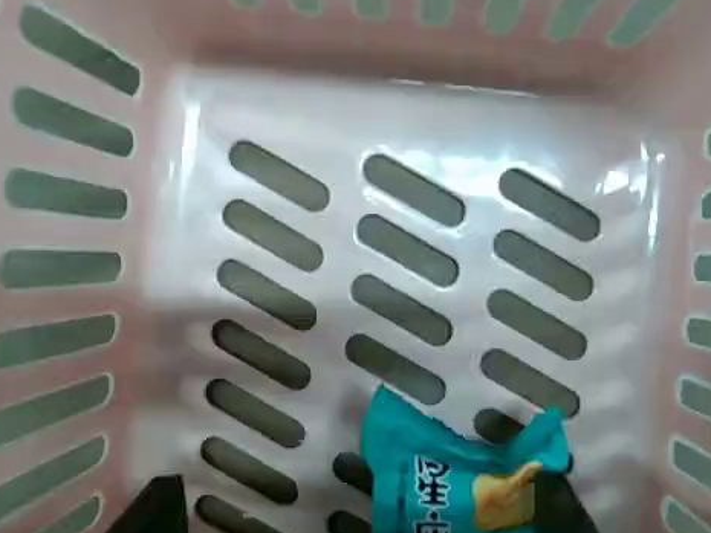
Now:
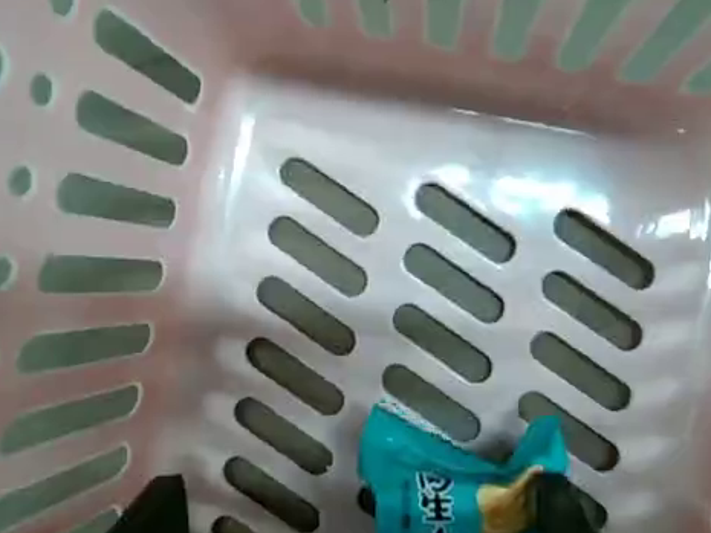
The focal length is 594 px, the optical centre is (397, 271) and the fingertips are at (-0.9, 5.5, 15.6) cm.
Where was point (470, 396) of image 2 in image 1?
[433, 360]
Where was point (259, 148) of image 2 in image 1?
[206, 135]
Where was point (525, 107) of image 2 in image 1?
[463, 72]
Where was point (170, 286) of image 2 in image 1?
[130, 276]
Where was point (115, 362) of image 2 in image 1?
[84, 354]
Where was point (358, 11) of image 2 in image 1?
out of view
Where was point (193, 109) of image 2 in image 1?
[134, 100]
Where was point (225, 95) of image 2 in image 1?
[166, 84]
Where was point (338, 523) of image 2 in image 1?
[316, 492]
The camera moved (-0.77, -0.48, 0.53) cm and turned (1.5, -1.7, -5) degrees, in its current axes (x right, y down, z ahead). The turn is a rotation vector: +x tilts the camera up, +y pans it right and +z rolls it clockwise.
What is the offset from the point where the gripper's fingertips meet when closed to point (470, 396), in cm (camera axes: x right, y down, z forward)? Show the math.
In image 1: (433, 360)
Lens distortion: small
Corrected for the turn = (433, 360) rotated by (-1.5, 1.7, 5) degrees = (442, 380)
Parallax in x = 442 - 470 = -28 px
Pixels from centre = 442 - 397 = 45 px
Depth = (focal length × move right - pixels from centre × move ahead) / parallax = (594 × (-0.77) - 45 × 0.53) / (-28) = (-457.38 - 23.85) / (-28) = -481.23 / (-28) = 17.2 cm
Right of the camera = (x - centre x) × depth / focal length = (470 - 397) × 17.2 / 594 = 2.1 cm
Down from the camera = (y - centre y) × depth / focal length = (396 - 271) × 17.2 / 594 = 3.6 cm
Offset = (right, down, depth) - fingertips = (2.1, 3.6, 17.2) - (-0.9, 5.5, 15.6) = (3.0, -1.9, 1.6) cm
If I closed now, would that point be between the fingertips? no
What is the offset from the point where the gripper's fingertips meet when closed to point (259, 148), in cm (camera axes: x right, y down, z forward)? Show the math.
In image 1: (206, 135)
Lens distortion: small
Corrected for the turn = (206, 135) rotated by (-1.5, 1.7, 5) degrees = (238, 137)
Parallax in x = 238 - 259 = -21 px
Pixels from centre = 238 - 397 = -159 px
Depth = (focal length × move right - pixels from centre × move ahead) / parallax = (594 × (-0.77) - (-159) × 0.53) / (-21) = (-457.38 - (-84.27)) / (-21) = -373.11 / (-21) = 17.8 cm
Right of the camera = (x - centre x) × depth / focal length = (259 - 397) × 17.8 / 594 = -4.1 cm
Down from the camera = (y - centre y) × depth / focal length = (148 - 271) × 17.8 / 594 = -3.7 cm
Offset = (right, down, depth) - fingertips = (-4.1, -3.7, 17.8) - (-0.9, 5.5, 15.6) = (-3.2, -9.2, 2.2) cm
If I closed now, would that point be between the fingertips? no
